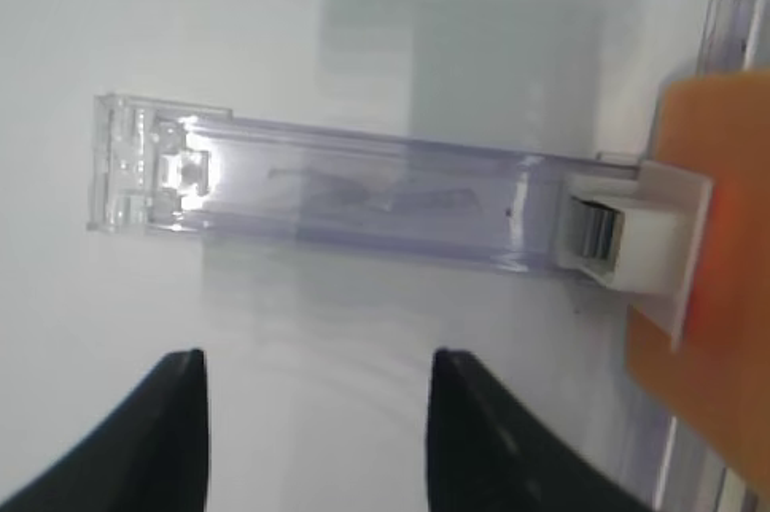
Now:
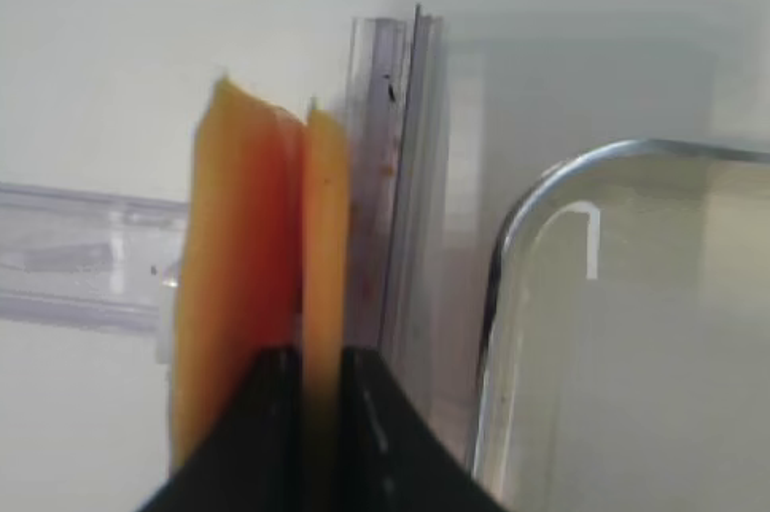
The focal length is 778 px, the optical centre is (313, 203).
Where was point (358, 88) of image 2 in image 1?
[712, 52]
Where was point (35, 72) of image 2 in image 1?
[415, 34]
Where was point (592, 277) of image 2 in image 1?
out of view
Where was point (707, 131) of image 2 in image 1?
out of view
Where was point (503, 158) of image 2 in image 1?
out of view
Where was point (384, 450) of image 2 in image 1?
on the gripper
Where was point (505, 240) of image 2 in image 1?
out of view
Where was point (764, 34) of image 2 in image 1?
out of view
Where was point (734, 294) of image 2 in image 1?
out of view
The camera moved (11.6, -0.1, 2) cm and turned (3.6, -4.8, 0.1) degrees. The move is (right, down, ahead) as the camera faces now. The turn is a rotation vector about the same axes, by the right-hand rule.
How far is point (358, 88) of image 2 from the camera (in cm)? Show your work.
In image 1: (712, 52)
Lens distortion: small
Without the rotation = (712, 52) rotated by (-3.6, 4.8, -0.1) degrees = (793, 95)
Disparity in x = 793 - 358 = 435 px
Pixels from centre = 793 - 313 = 480 px
Depth = (focal length * move right - pixels from centre * move ahead) / disparity = (778 * 11.6 - 480 * 2) / 435 = (9024.8 - 960) / 435 = 8064.8 / 435 = 18.5 cm
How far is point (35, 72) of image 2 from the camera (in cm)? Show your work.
In image 1: (415, 34)
Lens distortion: small
Without the rotation = (415, 34) rotated by (-3.6, 4.8, -0.1) degrees = (480, 82)
Disparity in x = 480 - 35 = 445 px
Pixels from centre = 480 - 313 = 167 px
Depth = (focal length * move right - pixels from centre * move ahead) / disparity = (778 * 11.6 - 167 * 2) / 445 = (9024.8 - 334) / 445 = 8690.8 / 445 = 19.5 cm
